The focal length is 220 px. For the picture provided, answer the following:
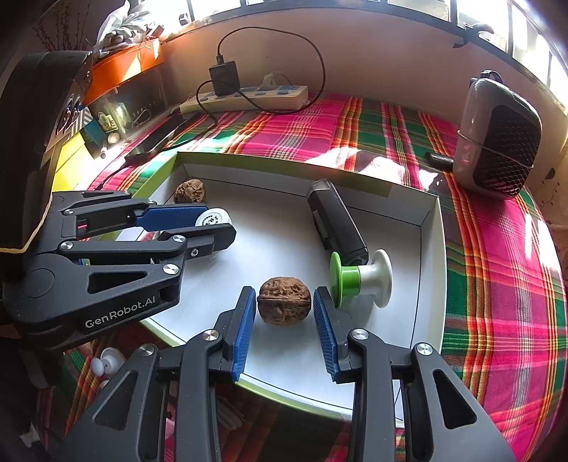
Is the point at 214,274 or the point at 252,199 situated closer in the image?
the point at 214,274

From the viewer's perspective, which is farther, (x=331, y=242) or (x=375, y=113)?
(x=375, y=113)

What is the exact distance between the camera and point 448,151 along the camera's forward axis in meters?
0.228

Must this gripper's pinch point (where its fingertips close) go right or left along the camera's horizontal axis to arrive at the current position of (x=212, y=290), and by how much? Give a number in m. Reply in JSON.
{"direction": "left", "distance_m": 0.049}

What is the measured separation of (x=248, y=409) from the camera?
0.309 ft

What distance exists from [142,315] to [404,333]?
14.0 cm

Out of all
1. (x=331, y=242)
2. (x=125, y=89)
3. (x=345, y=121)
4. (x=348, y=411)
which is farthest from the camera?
(x=125, y=89)

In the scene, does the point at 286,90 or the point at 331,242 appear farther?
the point at 286,90

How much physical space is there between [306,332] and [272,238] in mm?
72

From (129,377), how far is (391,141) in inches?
12.59

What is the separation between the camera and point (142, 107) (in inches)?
15.16

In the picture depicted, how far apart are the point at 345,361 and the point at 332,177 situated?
0.413ft

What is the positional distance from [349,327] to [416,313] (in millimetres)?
68

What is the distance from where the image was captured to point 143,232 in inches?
7.02

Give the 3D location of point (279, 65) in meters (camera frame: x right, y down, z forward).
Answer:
(-0.006, -0.355, 0.348)

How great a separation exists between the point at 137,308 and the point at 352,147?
0.247 m

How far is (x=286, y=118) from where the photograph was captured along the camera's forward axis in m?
0.290

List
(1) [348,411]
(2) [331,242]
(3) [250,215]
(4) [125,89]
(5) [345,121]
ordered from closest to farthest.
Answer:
(1) [348,411] < (2) [331,242] < (3) [250,215] < (5) [345,121] < (4) [125,89]

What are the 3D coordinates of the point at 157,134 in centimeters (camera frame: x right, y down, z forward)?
(-21.7, -17.9, 30.2)

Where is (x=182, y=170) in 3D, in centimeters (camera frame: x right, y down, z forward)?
(-10.7, -7.2, 20.8)

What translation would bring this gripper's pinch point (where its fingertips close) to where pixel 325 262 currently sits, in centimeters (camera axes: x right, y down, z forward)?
(2.8, -2.0, 1.6)

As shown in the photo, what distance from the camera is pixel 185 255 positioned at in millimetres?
112

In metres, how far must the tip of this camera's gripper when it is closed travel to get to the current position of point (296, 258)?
0.032

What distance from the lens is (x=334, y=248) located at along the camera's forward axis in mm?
128

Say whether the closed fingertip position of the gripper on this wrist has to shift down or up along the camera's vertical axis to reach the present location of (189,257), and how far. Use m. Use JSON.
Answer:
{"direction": "up", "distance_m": 0.025}

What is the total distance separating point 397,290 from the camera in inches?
5.00

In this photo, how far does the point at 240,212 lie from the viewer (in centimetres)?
17.9
